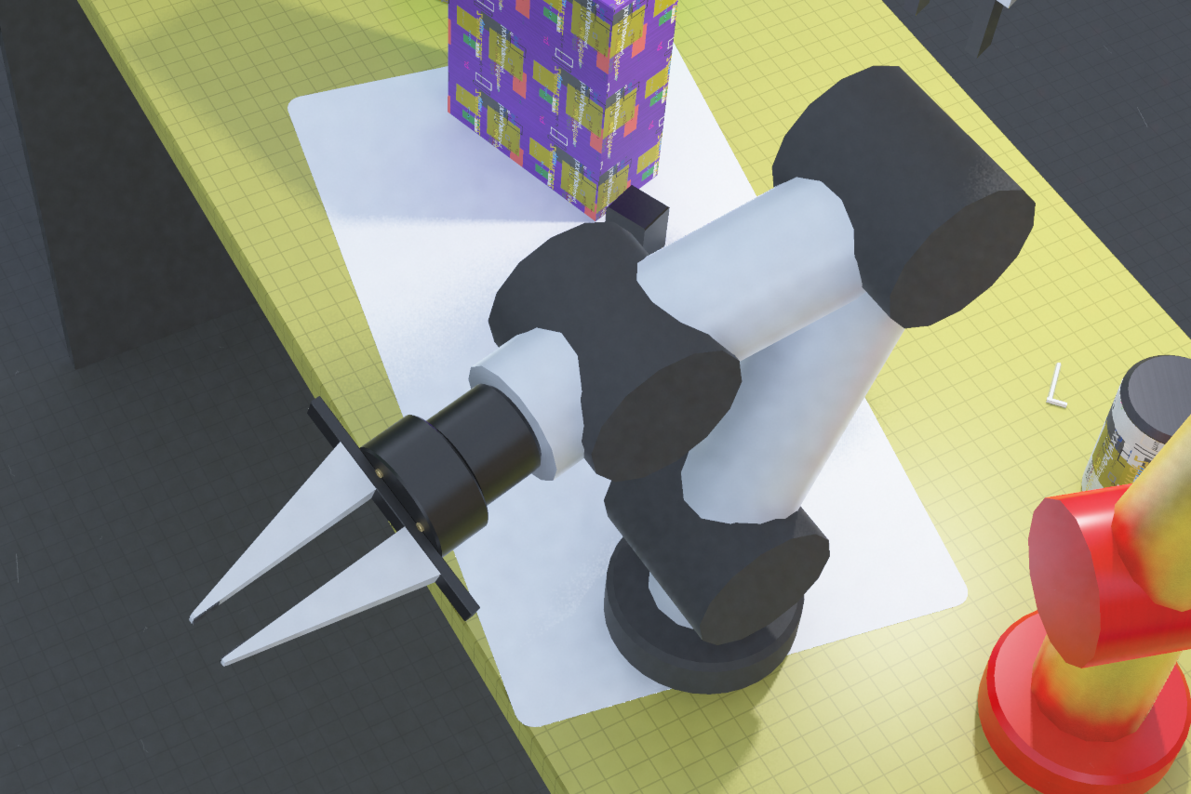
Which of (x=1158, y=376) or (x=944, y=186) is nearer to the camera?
(x=944, y=186)

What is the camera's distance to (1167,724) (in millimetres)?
1277

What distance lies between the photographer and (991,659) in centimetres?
130.0

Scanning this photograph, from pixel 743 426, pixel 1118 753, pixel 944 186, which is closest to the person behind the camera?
pixel 944 186

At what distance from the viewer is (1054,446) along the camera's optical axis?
1.444 m

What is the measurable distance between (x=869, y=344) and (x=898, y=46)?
1.984 feet

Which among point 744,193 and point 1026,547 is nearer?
point 1026,547

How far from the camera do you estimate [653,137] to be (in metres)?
1.533

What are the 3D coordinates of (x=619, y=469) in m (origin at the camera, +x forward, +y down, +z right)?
(1.113, 0.038, 0.012)

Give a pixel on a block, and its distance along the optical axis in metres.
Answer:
(640, 218), 1.490 metres

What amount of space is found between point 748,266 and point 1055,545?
248mm

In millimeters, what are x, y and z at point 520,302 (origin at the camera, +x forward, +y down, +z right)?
(1110, -49, -39)

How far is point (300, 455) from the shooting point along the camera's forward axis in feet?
7.805

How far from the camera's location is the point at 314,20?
1656mm

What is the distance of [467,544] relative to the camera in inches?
53.83

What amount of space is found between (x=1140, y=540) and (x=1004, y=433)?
0.347 metres

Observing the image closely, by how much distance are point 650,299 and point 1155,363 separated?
41.8cm

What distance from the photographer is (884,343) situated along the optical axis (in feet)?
3.735
